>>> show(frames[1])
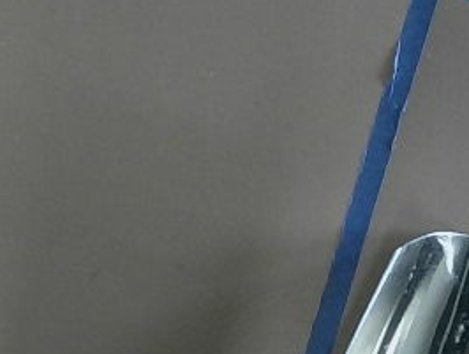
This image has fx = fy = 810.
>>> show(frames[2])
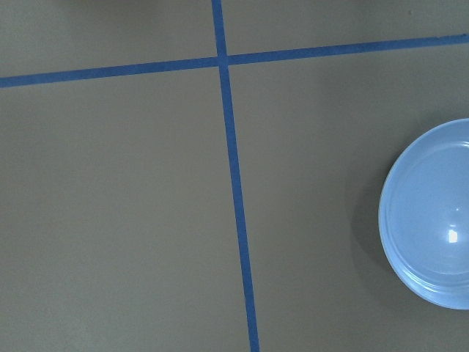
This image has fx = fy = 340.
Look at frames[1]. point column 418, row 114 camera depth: 316 mm
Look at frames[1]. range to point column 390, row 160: 317 mm
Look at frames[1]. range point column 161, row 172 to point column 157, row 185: 5 mm
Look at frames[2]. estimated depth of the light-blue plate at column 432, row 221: 377 mm
